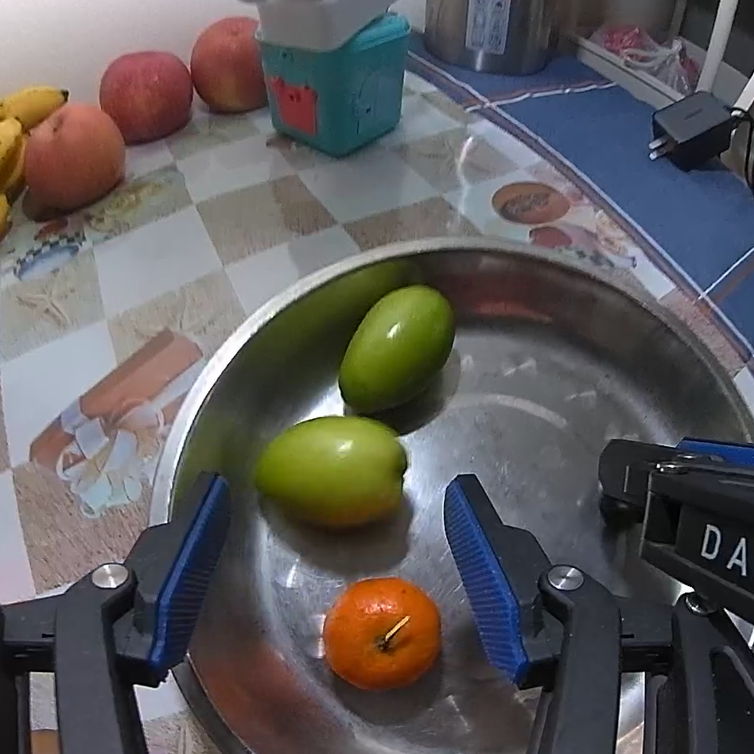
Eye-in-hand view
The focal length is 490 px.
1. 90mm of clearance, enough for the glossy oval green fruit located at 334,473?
Yes.
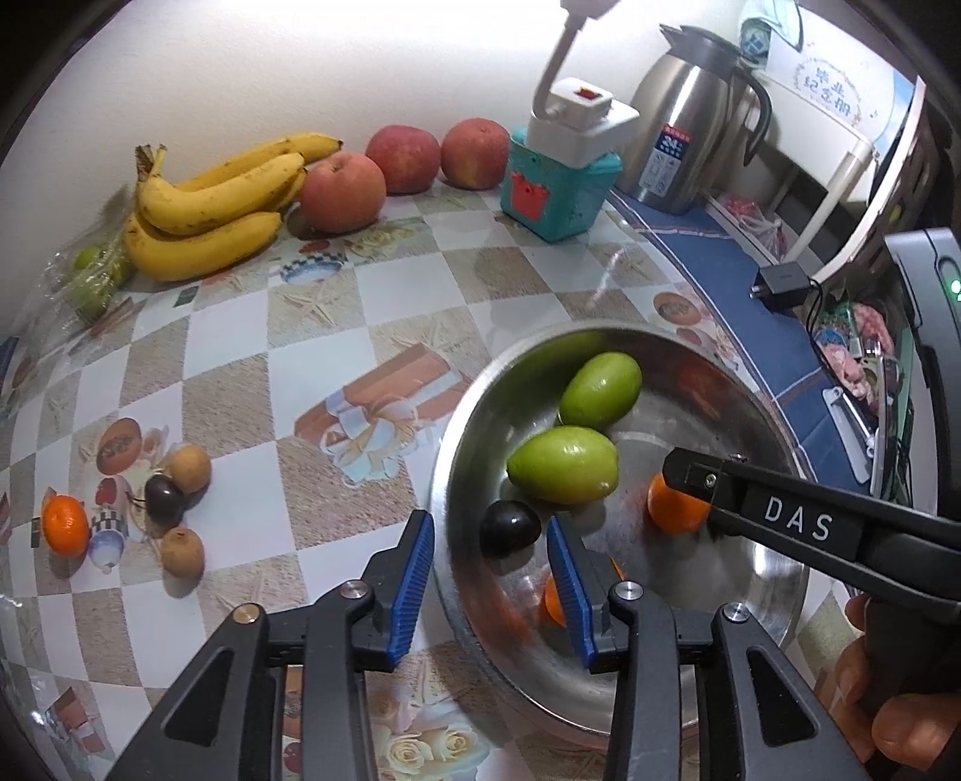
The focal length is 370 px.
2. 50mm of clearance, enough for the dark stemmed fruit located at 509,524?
Yes.
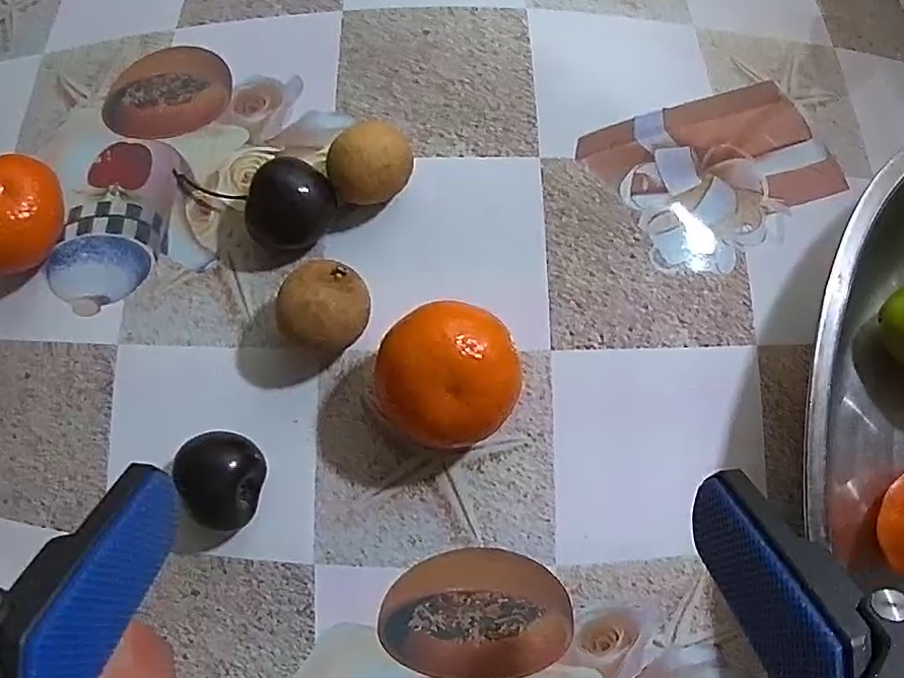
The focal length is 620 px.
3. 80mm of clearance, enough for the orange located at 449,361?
Yes.
